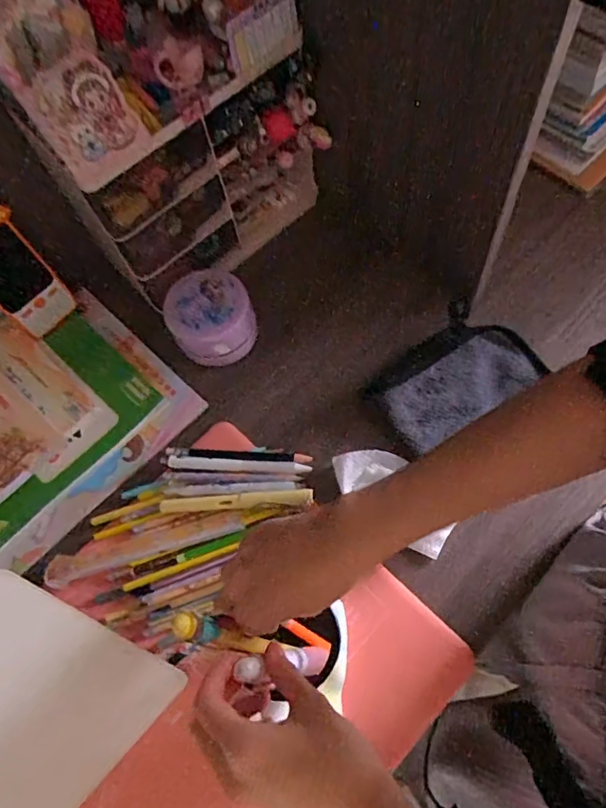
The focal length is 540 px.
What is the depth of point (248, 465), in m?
0.499
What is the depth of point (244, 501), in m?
0.482
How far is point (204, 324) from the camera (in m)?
0.507
